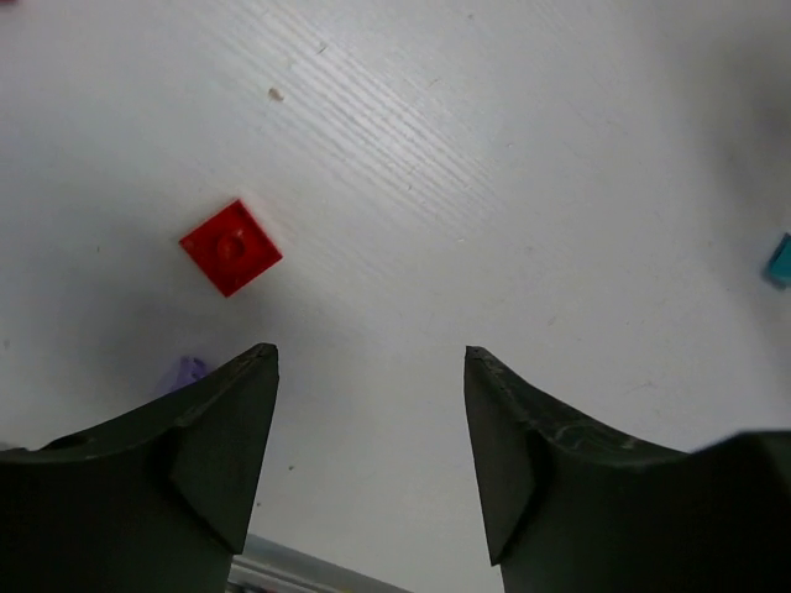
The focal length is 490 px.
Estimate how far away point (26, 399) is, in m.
0.23
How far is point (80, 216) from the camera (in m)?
0.21
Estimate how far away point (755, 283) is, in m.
0.34
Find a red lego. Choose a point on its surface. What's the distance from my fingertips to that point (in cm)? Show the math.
Where the fingertips would meet: pixel (368, 355), depth ~ 14.9 cm
Red lego: pixel (229, 246), depth ~ 21.2 cm
Ahead = object depth - fingertip depth = 21.2 - 14.9 = 6.3 cm
Right of the fingertips ~ -6.3 cm
Down from the fingertips ~ -4.1 cm
Straight-line distance = sqrt(ahead**2 + right**2 + down**2) = sqrt(6.3**2 + (-6.3)**2 + (-4.1)**2) = 9.8 cm
